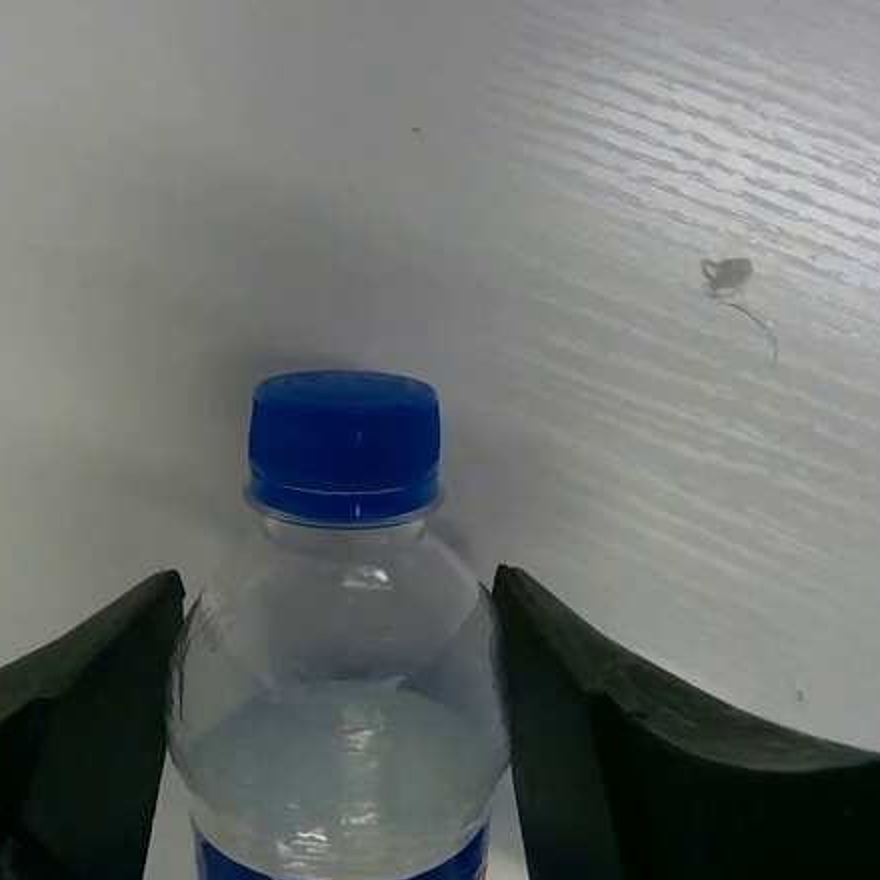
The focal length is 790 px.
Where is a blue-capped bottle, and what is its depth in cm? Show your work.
Position in the image: (339, 741)
Edges: (175, 665), (495, 665)
Apparent span = 495 − 175 = 320 px
True span ≈ 5.4 cm
Distance from the camera = focal length × true span ÷ apparent span = 790 × 5.4 ÷ 320 = 13.3 cm
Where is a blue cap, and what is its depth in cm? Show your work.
Position in the image: (345, 441)
Edges: (249, 448), (439, 448)
Apparent span = 439 − 249 = 190 px
True span ≈ 3.2 cm
Distance from the camera = focal length × true span ÷ apparent span = 790 × 3.2 ÷ 190 = 13.3 cm
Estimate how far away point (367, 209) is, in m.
0.15
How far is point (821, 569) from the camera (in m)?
0.16
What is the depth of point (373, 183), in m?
0.15
